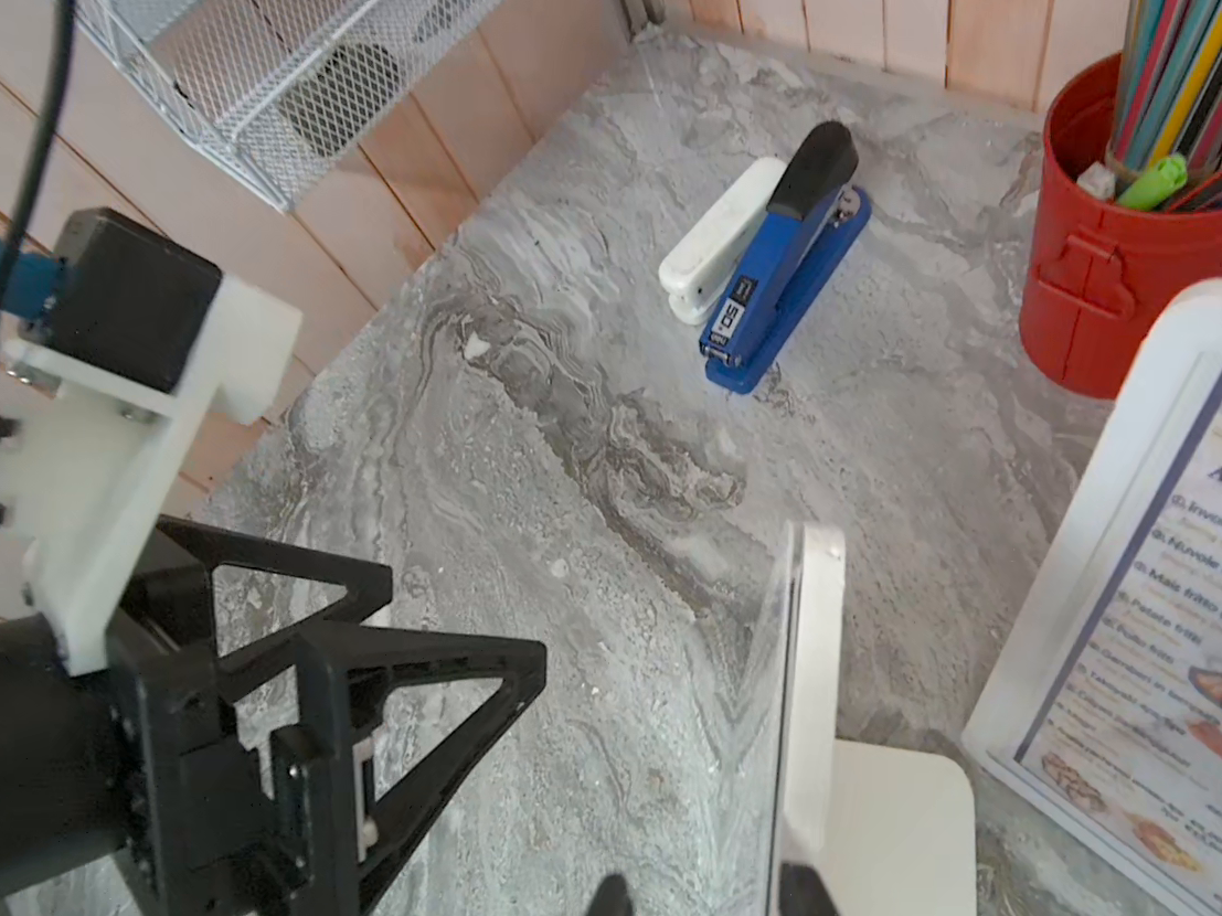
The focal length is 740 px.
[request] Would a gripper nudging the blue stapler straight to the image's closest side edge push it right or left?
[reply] right
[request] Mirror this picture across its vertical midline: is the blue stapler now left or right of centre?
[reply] left
